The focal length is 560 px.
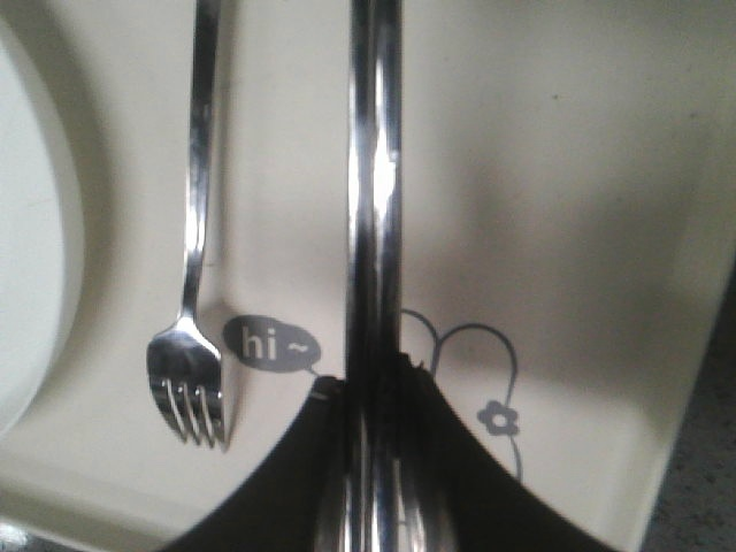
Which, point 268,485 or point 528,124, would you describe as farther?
point 528,124

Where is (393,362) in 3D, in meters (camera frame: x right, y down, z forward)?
(0.006, 0.021, 0.117)

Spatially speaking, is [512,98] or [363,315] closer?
[363,315]

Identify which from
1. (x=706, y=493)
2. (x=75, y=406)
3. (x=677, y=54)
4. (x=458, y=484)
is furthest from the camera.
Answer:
(x=75, y=406)

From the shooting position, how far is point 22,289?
0.187 m

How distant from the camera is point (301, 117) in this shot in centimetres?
15.8

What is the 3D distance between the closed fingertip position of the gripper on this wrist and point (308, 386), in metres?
0.065

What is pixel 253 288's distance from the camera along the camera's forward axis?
6.83 inches

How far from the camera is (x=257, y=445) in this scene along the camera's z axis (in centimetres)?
18.7

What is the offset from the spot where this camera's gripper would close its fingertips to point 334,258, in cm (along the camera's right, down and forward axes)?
(-1.2, -3.3, 4.9)

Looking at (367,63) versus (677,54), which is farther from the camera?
(677,54)

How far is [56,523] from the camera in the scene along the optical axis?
0.210 meters

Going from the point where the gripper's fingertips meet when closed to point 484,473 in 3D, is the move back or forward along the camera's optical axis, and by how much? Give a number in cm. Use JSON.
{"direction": "back", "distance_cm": 4.0}

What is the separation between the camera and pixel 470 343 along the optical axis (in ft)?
0.535

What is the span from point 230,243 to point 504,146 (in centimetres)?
8.4

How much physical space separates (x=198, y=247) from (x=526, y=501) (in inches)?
5.06

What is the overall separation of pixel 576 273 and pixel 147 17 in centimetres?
13.8

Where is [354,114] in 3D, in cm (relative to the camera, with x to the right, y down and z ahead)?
(-0.2, -2.9, 11.1)

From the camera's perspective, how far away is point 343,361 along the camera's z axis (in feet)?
0.569

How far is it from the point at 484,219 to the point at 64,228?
0.119m

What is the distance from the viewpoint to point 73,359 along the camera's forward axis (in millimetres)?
194

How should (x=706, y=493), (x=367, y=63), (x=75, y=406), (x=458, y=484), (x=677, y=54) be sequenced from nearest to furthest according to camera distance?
(x=458, y=484)
(x=367, y=63)
(x=677, y=54)
(x=706, y=493)
(x=75, y=406)

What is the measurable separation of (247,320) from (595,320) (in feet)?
0.332

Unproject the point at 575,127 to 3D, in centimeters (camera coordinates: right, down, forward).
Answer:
(5.3, -3.4, 14.4)

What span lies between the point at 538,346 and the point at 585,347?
1.2 cm

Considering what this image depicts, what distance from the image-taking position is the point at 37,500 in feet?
0.696

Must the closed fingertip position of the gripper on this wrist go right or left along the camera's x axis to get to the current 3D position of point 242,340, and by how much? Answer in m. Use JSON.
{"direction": "left", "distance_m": 0.042}
